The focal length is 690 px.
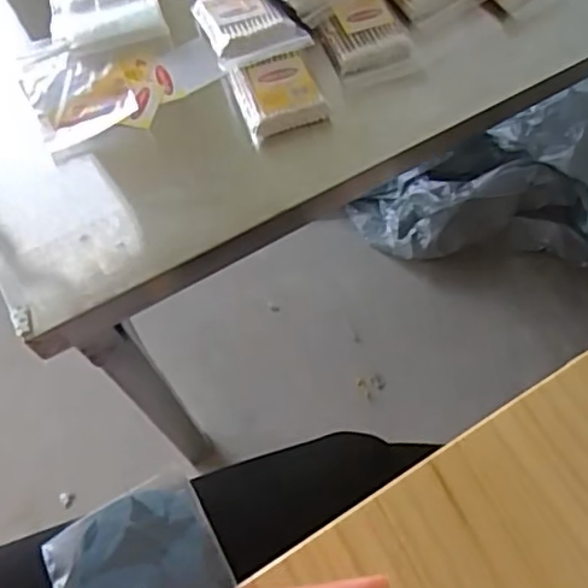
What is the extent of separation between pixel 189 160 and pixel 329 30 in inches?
5.53

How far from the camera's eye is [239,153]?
0.481 m

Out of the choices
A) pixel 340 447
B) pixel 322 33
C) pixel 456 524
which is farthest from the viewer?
pixel 322 33

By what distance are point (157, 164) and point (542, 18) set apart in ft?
1.031

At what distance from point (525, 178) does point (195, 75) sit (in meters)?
0.545

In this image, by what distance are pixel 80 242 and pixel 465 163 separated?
2.001 ft

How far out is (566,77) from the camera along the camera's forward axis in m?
0.511

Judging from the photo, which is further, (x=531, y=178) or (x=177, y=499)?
(x=531, y=178)

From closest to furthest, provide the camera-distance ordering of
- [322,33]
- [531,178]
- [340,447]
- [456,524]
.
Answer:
1. [456,524]
2. [340,447]
3. [322,33]
4. [531,178]

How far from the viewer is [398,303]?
3.083ft

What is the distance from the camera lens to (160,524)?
323 millimetres

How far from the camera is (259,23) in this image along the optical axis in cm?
48.8

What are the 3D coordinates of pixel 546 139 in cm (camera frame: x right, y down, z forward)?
(32.6, -20.0, 85.2)

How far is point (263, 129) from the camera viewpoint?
1.571 ft

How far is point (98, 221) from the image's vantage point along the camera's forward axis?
0.466 m

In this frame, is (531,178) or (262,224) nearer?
(262,224)

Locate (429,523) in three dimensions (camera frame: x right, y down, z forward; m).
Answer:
(0.062, 0.103, 0.310)

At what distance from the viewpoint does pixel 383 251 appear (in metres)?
0.941

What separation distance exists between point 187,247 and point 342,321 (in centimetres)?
50.6

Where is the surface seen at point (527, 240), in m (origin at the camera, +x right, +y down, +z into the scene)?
(0.326, -0.075, 0.932)

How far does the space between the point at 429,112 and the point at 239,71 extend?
0.447 ft

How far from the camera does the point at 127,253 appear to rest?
0.454 meters

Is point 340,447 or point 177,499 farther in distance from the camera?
point 340,447
